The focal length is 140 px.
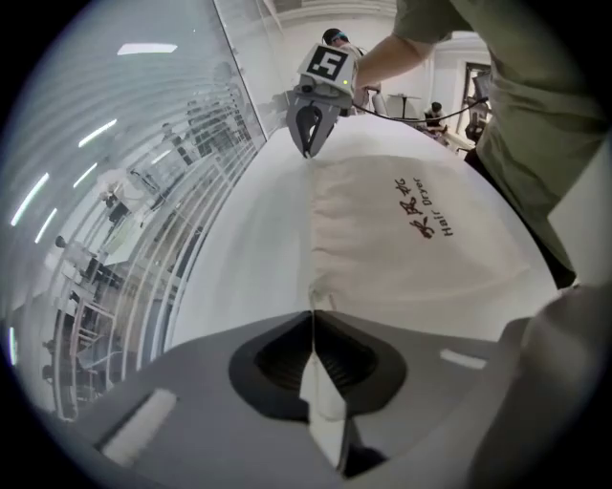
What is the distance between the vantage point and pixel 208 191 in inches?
11.13

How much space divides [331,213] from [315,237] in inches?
1.88

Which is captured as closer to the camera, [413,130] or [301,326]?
[301,326]

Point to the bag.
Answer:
(422, 229)

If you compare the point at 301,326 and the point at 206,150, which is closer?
the point at 301,326

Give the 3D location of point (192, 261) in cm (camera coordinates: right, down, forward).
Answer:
(-20.1, 3.1, 21.3)

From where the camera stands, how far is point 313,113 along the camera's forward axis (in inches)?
8.70

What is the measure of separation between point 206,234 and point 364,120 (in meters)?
0.73

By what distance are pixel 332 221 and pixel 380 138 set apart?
36.9 cm

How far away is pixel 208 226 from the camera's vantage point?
0.26m

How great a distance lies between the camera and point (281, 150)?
437 mm

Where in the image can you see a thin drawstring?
[315,297]

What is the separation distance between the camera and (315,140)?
0.22m

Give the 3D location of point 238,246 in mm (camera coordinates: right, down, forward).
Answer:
(-109, 5, 217)

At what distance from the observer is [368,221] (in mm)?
186

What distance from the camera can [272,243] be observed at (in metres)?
0.20

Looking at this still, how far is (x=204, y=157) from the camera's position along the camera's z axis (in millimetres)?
270

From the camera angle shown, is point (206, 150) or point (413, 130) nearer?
point (206, 150)

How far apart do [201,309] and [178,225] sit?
0.15 m
